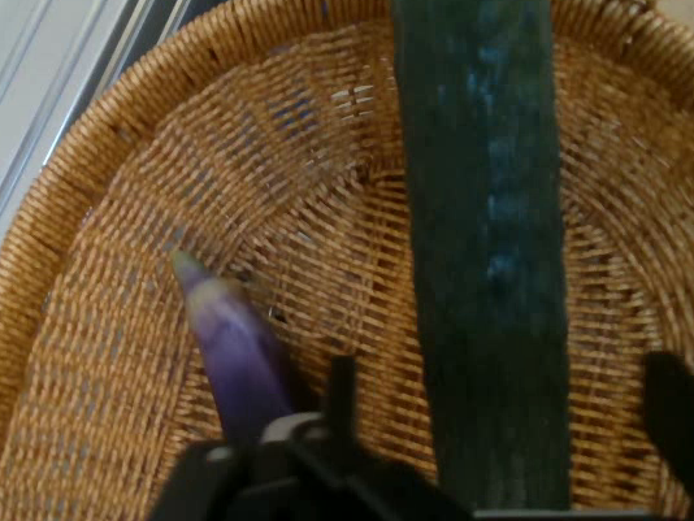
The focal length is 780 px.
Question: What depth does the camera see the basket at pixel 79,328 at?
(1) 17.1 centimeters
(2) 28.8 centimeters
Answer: 2

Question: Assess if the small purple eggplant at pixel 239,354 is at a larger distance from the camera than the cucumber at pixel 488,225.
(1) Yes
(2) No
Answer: 1

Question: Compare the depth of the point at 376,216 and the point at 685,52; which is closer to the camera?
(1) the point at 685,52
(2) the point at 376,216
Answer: 1

